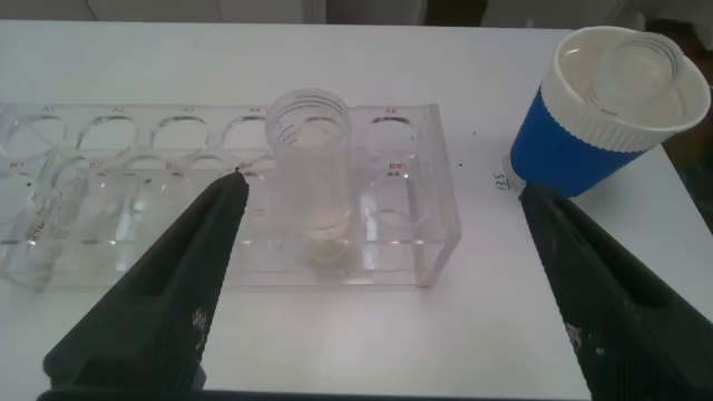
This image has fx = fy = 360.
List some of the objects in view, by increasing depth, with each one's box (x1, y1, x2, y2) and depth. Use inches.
1. clear plastic tube: [266, 89, 351, 263]; 5.2 in
2. blue and white cup: [504, 27, 711, 197]; 6.9 in
3. clear plastic tube: [583, 32, 683, 123]; 7.3 in

